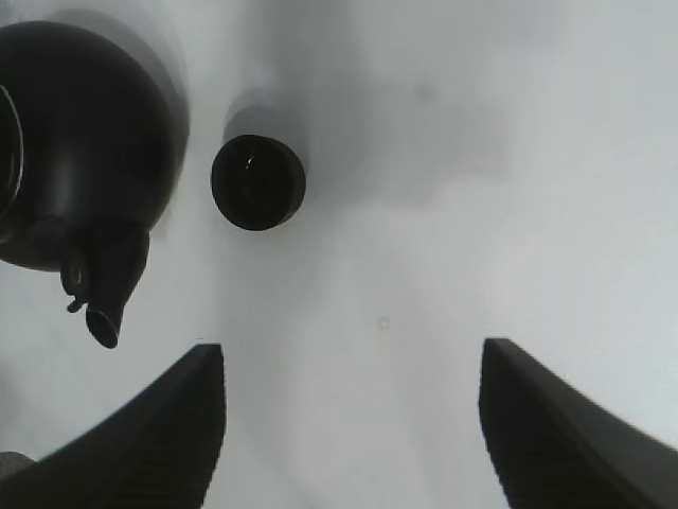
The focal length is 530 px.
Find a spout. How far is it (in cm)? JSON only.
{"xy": [107, 302], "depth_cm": 23.9}
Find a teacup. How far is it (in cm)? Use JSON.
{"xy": [256, 183], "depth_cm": 29.6}
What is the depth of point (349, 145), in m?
0.284
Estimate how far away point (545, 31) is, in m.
0.247
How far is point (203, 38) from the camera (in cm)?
30.2
